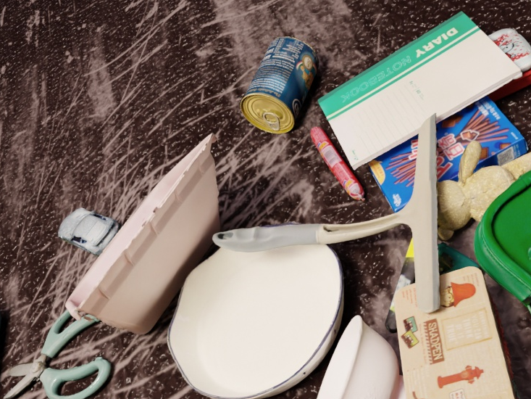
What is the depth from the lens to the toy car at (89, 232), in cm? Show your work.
Edge pixels: (64, 218), (111, 240)
Actual size across the line of sight ≈ 7.2 cm
Size in pixels = √((111 - 64)² + (240 - 218)²) = 52 px
Focal length ≈ 660 px
Distance = focal length × actual size / size in pixels = 660 × 7.2 / 52 = 91.4 cm
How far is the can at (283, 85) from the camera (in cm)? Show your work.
Edge pixels: (303, 42), (260, 129)
Actual size across the line of sight ≈ 13.1 cm
Size in pixels = √((303 - 260)² + (129 - 42)²) = 97 px
Distance = focal length × actual size / size in pixels = 660 × 13.1 / 97 = 89.1 cm
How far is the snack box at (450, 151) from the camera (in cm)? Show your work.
Edge pixels: (381, 191), (510, 122)
Actual size across the line of sight ≈ 16.2 cm
Size in pixels = √((510 - 381)² + (191 - 122)²) = 146 px
Distance = focal length × actual size / size in pixels = 660 × 16.2 / 146 = 73.2 cm
